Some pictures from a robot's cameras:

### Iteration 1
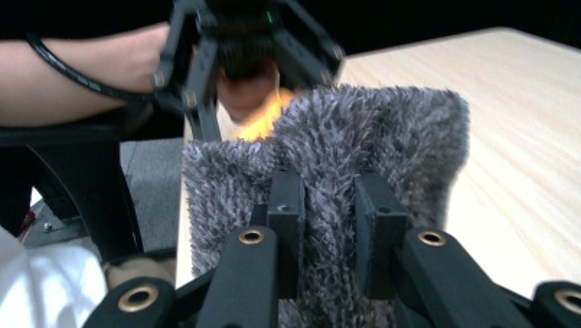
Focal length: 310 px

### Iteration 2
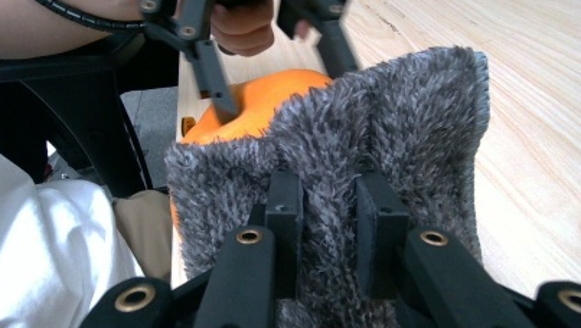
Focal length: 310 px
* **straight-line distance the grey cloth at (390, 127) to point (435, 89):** 2 cm
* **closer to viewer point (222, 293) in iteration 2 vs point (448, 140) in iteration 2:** Point (222, 293) in iteration 2
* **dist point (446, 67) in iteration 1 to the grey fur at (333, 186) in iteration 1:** 48 cm

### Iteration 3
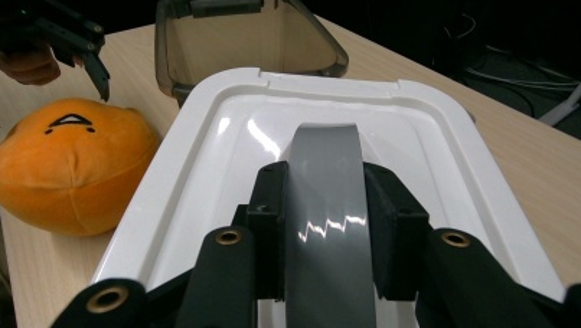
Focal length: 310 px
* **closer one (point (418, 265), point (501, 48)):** Point (418, 265)
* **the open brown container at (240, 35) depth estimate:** 44 cm
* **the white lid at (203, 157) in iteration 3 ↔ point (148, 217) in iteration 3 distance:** 5 cm

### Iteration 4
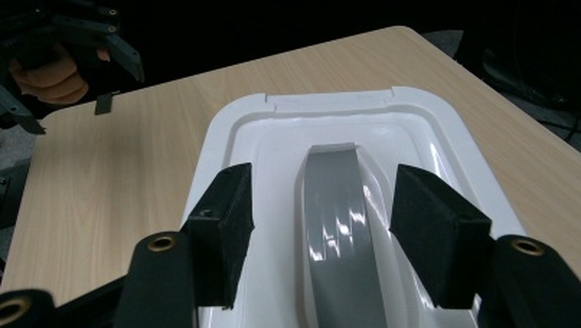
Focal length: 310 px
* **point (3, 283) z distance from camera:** 29 cm
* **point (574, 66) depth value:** 128 cm
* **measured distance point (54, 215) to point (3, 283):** 7 cm
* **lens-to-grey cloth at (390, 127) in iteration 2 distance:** 9 cm
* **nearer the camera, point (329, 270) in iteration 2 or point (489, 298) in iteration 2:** Point (489, 298) in iteration 2
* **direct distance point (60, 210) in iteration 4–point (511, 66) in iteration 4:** 175 cm
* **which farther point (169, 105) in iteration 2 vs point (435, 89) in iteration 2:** Point (169, 105) in iteration 2
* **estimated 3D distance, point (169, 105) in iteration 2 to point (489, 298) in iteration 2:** 167 cm
